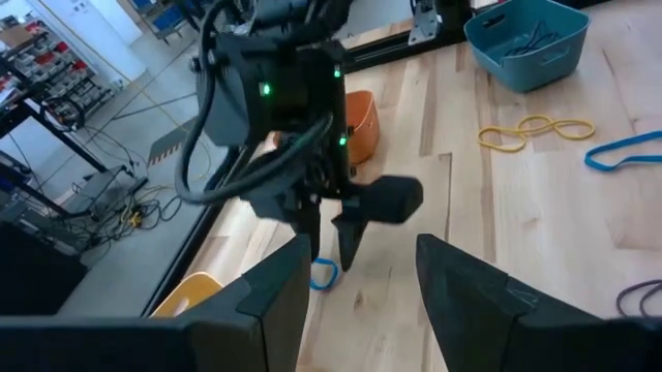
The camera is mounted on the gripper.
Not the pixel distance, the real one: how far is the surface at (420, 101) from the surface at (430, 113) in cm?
~3.7 cm.
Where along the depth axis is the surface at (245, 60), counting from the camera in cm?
~22.4 cm.
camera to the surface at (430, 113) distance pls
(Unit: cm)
~48.7 cm.
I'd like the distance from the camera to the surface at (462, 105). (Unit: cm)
~46.8 cm.
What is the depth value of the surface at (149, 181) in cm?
~292.9 cm.
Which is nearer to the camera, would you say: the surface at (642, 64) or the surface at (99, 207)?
The surface at (642, 64).
